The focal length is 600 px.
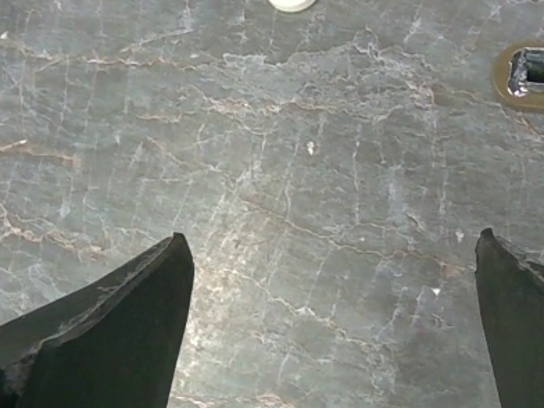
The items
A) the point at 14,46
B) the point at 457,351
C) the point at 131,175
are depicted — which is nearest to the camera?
the point at 457,351

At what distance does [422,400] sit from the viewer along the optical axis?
23.6 cm

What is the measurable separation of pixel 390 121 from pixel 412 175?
0.082 feet

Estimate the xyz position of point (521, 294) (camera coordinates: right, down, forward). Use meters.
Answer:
(0.047, 0.017, 0.110)

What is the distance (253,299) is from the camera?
26.0cm

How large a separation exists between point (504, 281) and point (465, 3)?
0.537ft

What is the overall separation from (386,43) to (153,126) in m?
0.112

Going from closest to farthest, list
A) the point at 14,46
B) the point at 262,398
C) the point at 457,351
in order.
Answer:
the point at 457,351
the point at 262,398
the point at 14,46

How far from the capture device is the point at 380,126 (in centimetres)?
25.1

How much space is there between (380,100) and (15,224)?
180mm

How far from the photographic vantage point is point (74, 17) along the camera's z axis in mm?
299

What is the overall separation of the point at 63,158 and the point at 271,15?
0.118 m

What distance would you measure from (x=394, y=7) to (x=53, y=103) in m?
0.167

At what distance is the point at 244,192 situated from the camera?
26.5 centimetres

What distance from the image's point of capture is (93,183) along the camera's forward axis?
287 millimetres

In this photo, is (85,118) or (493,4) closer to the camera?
(493,4)

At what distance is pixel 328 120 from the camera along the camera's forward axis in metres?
0.258

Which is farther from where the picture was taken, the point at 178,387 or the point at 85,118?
the point at 85,118

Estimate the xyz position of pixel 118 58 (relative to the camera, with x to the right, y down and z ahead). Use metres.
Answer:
(-0.071, -0.069, 0.290)

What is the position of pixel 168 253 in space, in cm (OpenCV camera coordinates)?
(-2.2, 1.1, 13.5)

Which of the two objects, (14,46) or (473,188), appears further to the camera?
(14,46)

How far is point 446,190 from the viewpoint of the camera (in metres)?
0.240

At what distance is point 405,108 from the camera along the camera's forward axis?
248 mm
